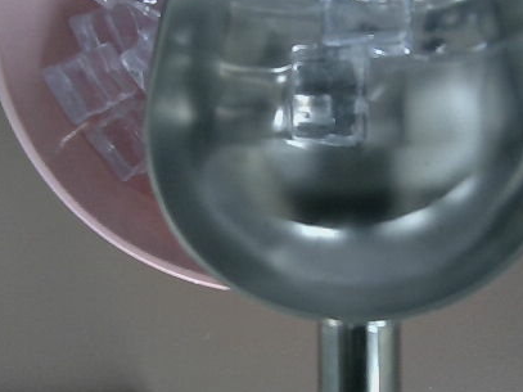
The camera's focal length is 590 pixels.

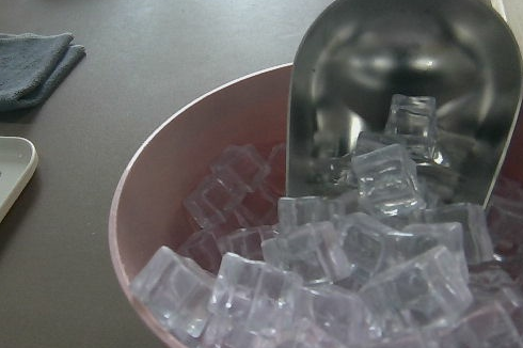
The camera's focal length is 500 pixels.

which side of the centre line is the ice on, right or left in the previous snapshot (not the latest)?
left

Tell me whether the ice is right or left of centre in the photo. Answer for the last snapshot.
right

